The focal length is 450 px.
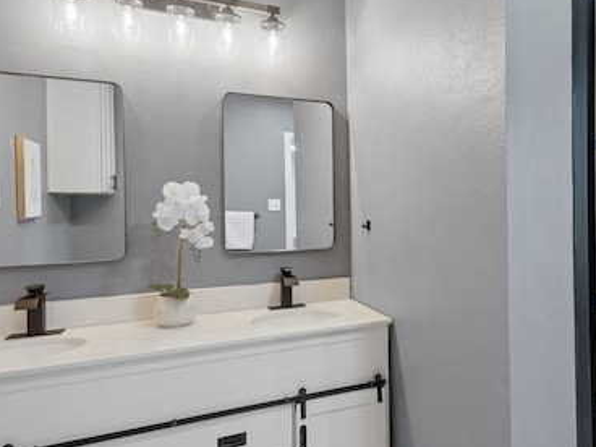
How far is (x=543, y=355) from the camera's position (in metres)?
1.09

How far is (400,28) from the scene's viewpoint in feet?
5.42

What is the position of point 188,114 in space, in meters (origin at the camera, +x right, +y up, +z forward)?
(-0.47, 0.49, 2.14)

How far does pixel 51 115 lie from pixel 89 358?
1042mm

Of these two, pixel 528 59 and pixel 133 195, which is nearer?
pixel 528 59

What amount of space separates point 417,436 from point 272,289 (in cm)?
96

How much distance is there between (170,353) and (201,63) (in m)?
1.28

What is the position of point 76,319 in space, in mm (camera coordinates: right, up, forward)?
(-862, -390, 2020)

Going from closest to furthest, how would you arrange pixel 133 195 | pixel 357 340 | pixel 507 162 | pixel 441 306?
pixel 507 162
pixel 441 306
pixel 357 340
pixel 133 195

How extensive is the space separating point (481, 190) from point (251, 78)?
4.53 feet

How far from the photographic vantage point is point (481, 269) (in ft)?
3.88

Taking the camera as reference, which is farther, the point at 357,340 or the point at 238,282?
the point at 238,282

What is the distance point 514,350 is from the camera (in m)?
1.07

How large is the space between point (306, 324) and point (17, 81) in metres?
1.49

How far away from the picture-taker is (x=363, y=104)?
2.05 m

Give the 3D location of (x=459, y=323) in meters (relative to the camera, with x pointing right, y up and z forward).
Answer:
(0.50, -0.31, 1.31)

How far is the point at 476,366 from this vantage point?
47.9 inches

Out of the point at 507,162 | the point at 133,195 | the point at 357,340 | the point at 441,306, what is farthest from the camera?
the point at 133,195

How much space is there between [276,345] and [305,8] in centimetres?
161

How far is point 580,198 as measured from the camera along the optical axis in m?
1.14

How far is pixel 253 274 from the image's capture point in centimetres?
222

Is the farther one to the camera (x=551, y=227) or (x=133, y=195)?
(x=133, y=195)

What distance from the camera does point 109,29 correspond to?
2.06 meters
